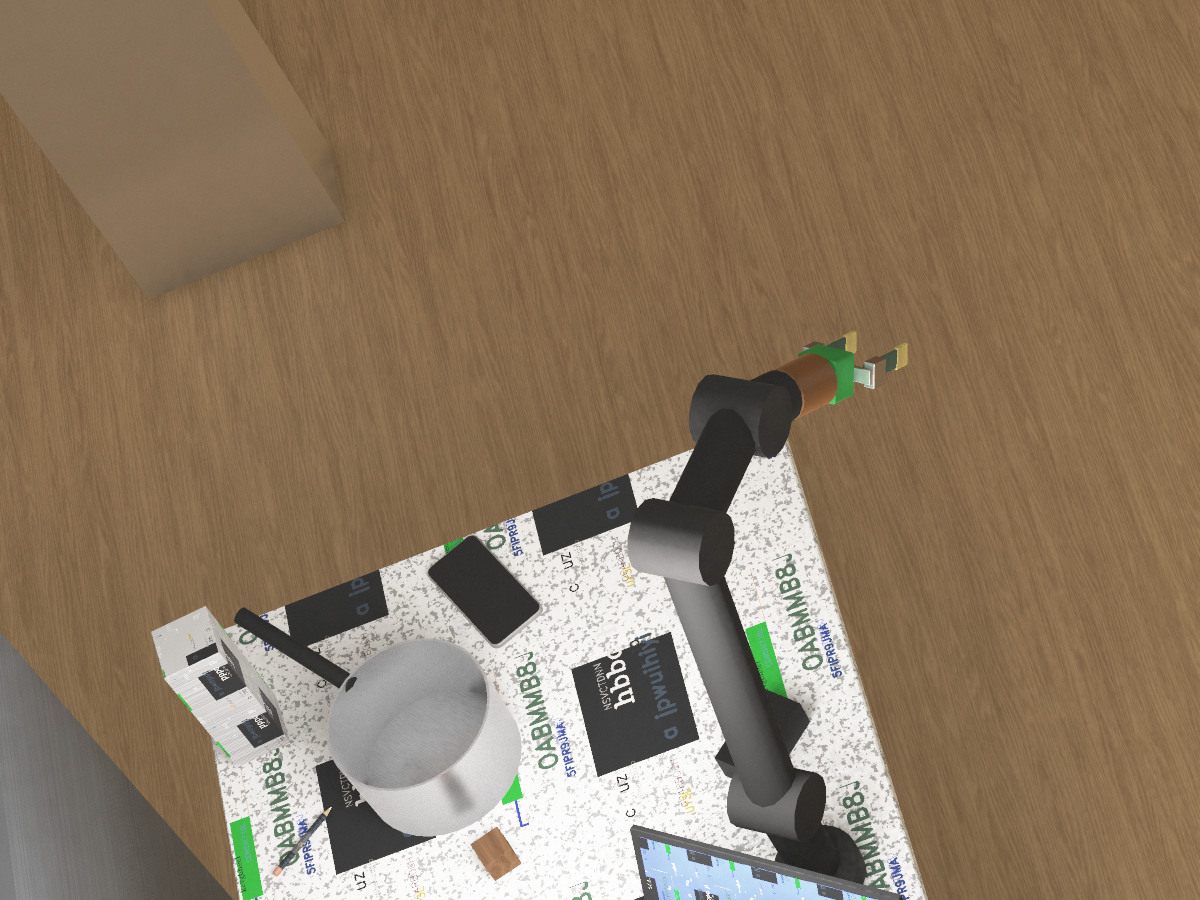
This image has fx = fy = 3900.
Input: In this image, is the point at x=298, y=652 over 300 cm away from the camera? Write 1 for yes and 0 for no.
Output: 1
Input: In this picture, how far from the camera is the cube located at x=496, y=853? Answer in cm.
Output: 439 cm or so.
Input: Looking at this photo, what's the depth of the box located at x=220, y=686? Answer in cm.
Output: Estimated at 451 cm.
Input: Is distance camera to the pot located at x=414, y=730 smaller than 1000 cm? Write 1 for yes and 0 for no.
Output: 1
Input: Nearer to camera: the pencil located at x=301, y=842, or the point at x=885, y=163?
Output: The pencil located at x=301, y=842, I think.
Input: please estimate depth for the point at x=656, y=881
Answer in cm.
Output: The point at x=656, y=881 sits about 419 cm away.
Input: Estimate depth: the point at x=1051, y=591. Answer in cm.
Output: The point at x=1051, y=591 sits about 514 cm away.
Input: Does the point at x=497, y=401 lie beyond 1000 cm of the camera? Write 1 for yes and 0 for no.
Output: 0
